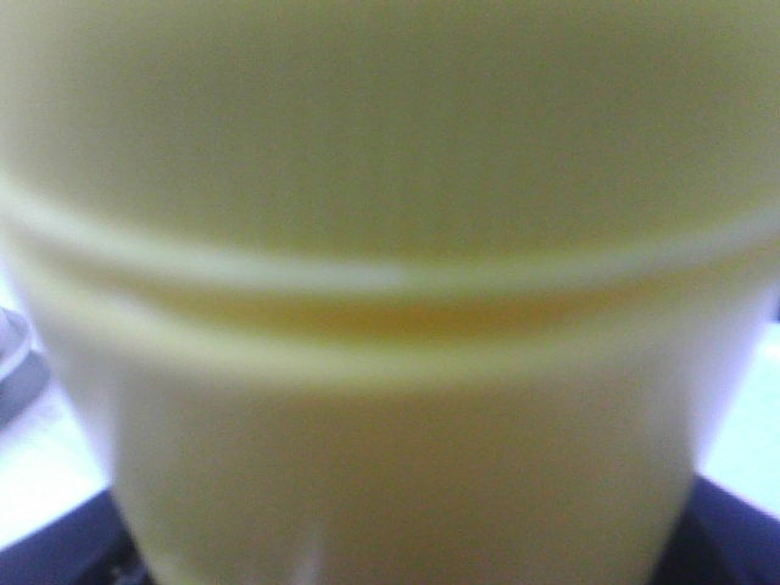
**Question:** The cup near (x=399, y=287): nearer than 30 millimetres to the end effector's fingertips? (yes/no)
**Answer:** No.

